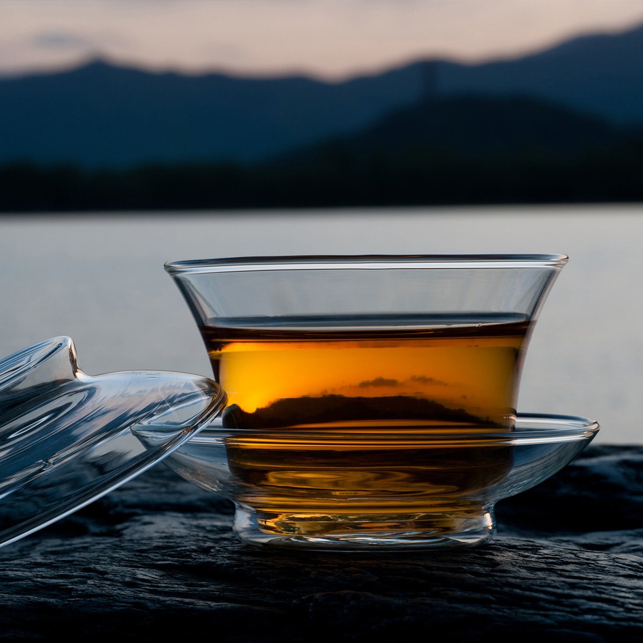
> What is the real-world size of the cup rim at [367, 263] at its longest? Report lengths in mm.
98 mm
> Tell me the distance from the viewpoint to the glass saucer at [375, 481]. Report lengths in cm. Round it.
33 cm
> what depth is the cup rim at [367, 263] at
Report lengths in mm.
339 mm
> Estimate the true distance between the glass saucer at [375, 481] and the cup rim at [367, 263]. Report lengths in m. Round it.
0.05 m
